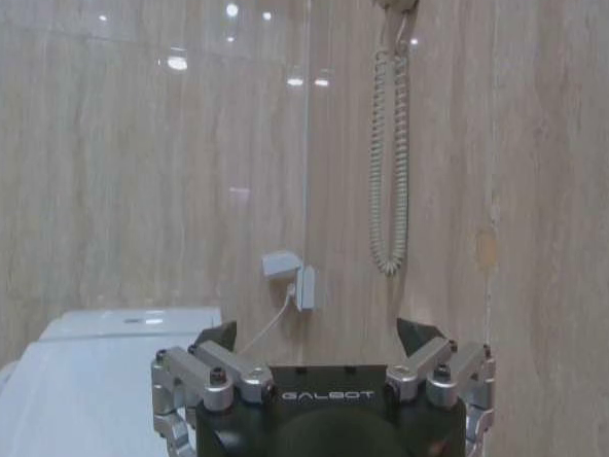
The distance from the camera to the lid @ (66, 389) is sixty-six centimetres.
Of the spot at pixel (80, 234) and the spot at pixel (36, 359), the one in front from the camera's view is the spot at pixel (36, 359).
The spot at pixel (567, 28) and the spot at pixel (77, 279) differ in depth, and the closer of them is the spot at pixel (567, 28).
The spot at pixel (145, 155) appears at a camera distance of one hundred centimetres.
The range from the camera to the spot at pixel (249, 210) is one hundred six centimetres.
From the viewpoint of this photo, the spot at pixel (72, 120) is ninety-seven centimetres away.
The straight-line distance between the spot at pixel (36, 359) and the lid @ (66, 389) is eight centimetres.
